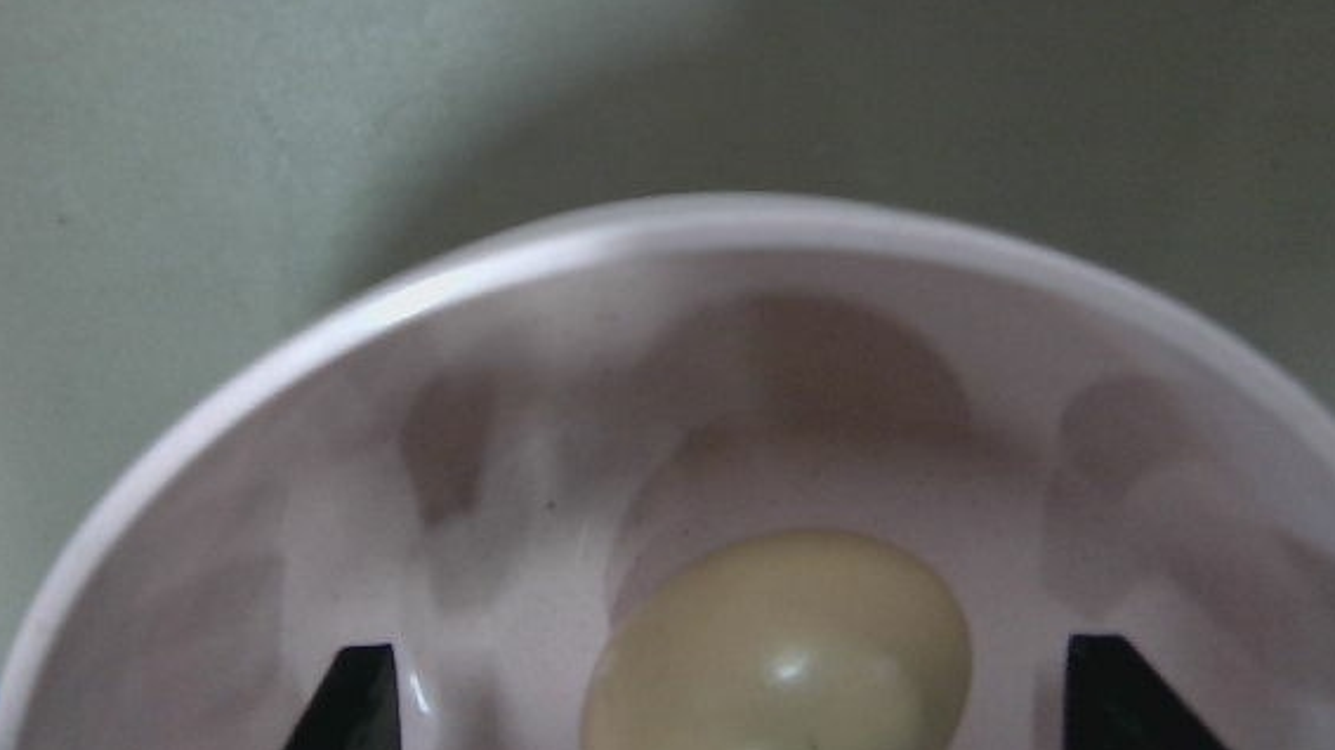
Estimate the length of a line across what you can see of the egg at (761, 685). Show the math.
Real size ≈ 5.4 cm
Edge pixels: (590, 685), (970, 685)
Apparent size = 970 - 590 = 380 px
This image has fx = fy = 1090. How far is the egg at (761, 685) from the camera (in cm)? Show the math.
Depth = focal length × real size / apparent size = 1090 × 5.4 / 380 = 15.5 cm
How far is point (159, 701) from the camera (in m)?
0.134
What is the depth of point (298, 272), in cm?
16.3
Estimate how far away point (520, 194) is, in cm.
16.1
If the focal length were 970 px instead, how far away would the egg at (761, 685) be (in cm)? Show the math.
Depth = focal length × real size / apparent size = 970 × 5.4 / 380 = 13.8 cm
